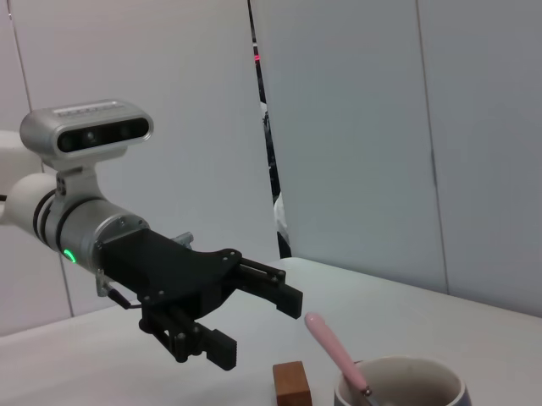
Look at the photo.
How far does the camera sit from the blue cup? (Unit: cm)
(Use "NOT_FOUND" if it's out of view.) NOT_FOUND
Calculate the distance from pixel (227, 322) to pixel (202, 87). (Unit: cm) About 43.3 centimeters
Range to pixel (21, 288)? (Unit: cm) About 80.7 centimeters
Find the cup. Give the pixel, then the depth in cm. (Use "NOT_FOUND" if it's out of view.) (407, 382), 34.7 centimeters
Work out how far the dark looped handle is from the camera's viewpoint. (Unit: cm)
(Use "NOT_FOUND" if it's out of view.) NOT_FOUND
